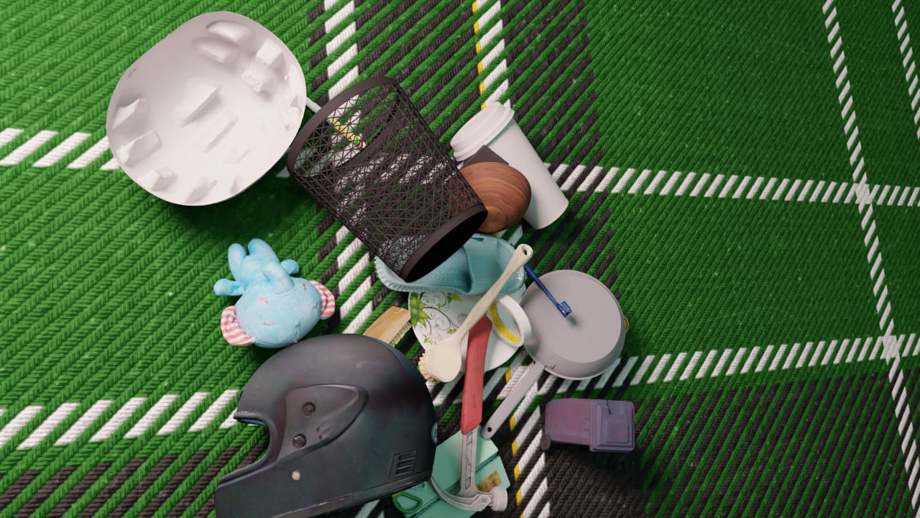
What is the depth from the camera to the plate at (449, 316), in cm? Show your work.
Opposite edges: (412, 329), (531, 329)
True size across the view ≈ 20.6 cm
Size in the image = 531 - 412 = 119 px
Focal length ≈ 660 px
Depth = focal length * true size / size in the image = 660 * 20.6 / 119 = 114.3 cm
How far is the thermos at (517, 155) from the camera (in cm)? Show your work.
Opposite edges: (473, 116), (543, 228)
True size across the view ≈ 23.9 cm
Size in the image = sqrt((543 - 473)^2 + (228 - 116)^2) = 132 px
Depth = focal length * true size / size in the image = 660 * 23.9 / 132 = 119.5 cm
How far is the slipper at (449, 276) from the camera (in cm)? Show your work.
Opposite edges: (375, 266), (523, 267)
True size across the view ≈ 24.6 cm
Size in the image = sqrt((523 - 375)^2 + (267 - 266)^2) = 148 px
Depth = focal length * true size / size in the image = 660 * 24.6 / 148 = 109.7 cm
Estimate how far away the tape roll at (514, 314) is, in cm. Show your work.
Opposite edges: (497, 299), (523, 344)
True size across the view ≈ 8.7 cm
Size in the image = sqrt((523 - 497)^2 + (344 - 299)^2) = 52 px
Depth = focal length * true size / size in the image = 660 * 8.7 / 52 = 110.4 cm
